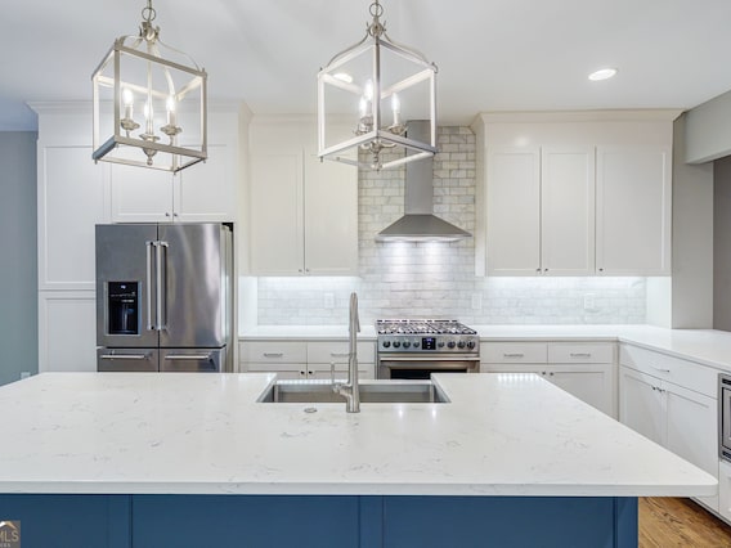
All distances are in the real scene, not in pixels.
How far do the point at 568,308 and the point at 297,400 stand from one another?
284 centimetres

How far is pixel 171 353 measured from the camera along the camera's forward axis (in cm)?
290

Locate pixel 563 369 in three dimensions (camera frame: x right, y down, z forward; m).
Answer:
(1.47, 0.71, 3.18)

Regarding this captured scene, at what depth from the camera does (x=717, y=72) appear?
109 inches

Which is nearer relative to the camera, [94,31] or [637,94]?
[94,31]

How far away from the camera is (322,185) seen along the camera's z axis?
11.3 ft

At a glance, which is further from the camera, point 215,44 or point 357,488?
point 215,44

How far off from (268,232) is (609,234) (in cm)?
276

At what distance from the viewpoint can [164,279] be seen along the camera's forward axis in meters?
2.88

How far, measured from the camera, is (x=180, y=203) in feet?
10.2

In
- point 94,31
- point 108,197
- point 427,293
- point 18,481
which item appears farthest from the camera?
point 427,293

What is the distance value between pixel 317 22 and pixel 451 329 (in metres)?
2.23

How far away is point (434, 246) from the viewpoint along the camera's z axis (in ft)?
12.5

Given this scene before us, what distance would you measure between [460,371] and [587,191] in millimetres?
1800

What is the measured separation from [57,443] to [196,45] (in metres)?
2.13

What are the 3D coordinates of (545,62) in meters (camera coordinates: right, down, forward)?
(1.10, -1.30, 2.62)

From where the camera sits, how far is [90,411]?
147 cm

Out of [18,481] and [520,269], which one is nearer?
[18,481]

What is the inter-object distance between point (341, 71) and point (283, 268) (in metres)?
1.56

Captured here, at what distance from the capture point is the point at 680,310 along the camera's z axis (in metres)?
3.51

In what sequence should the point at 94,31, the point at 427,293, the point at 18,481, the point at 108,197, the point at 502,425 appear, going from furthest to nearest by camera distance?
the point at 427,293 → the point at 108,197 → the point at 94,31 → the point at 502,425 → the point at 18,481

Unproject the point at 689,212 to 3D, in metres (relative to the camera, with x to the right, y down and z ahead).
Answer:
(2.61, -0.49, 3.49)

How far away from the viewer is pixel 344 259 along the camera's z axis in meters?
3.48
